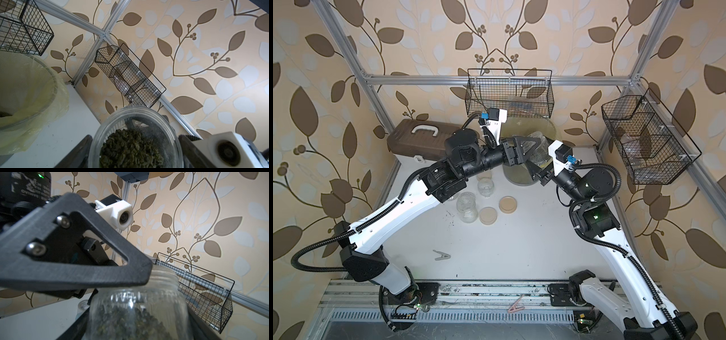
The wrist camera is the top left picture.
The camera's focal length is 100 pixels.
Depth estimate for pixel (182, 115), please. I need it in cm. 54.2 cm.
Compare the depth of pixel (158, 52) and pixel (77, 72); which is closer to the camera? Pixel (158, 52).
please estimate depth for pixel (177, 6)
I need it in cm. 49.8 cm.
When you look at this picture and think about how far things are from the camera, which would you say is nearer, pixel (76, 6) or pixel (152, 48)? Pixel (76, 6).
